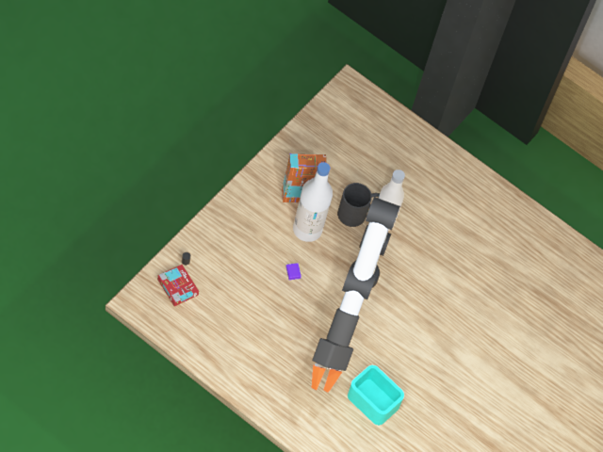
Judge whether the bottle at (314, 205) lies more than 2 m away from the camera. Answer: Yes.
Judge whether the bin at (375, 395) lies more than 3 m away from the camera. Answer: Yes.
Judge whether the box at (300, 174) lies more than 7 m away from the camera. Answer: No.
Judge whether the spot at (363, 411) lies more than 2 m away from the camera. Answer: Yes.
